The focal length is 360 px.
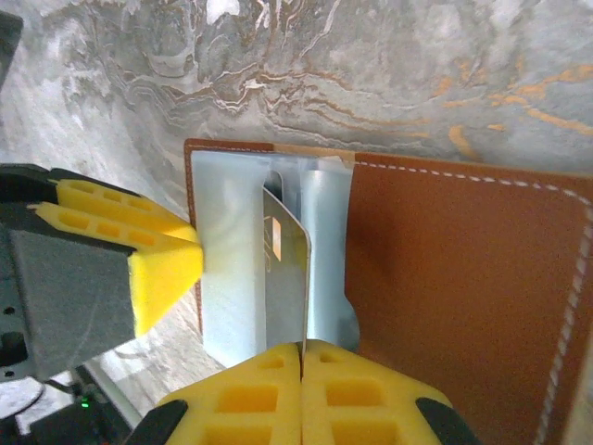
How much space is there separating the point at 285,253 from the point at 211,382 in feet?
0.165

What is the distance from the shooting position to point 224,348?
0.173 m

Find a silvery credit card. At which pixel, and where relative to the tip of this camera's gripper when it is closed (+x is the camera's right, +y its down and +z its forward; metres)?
(287, 270), offset (-0.004, -0.021, 0.021)

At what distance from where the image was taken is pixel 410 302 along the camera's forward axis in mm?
99

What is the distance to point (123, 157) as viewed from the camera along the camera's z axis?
9.18 inches

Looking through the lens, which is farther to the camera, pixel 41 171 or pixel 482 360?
pixel 41 171

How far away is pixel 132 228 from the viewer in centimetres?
14.1

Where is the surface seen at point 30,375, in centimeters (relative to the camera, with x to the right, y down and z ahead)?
(-9.7, 5.5, 12.9)

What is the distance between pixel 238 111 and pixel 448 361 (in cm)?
11.4

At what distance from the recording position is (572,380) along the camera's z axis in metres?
0.076

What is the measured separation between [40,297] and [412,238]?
11.8 cm

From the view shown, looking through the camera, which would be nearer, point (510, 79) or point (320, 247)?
point (510, 79)

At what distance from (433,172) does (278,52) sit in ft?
0.231

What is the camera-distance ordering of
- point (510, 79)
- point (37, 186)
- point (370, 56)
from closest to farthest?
point (510, 79)
point (370, 56)
point (37, 186)

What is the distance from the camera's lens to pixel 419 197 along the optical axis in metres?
0.092

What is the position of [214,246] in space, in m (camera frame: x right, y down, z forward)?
(-0.036, 0.010, 0.158)

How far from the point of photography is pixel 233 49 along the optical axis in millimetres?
139

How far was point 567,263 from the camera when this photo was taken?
72 mm
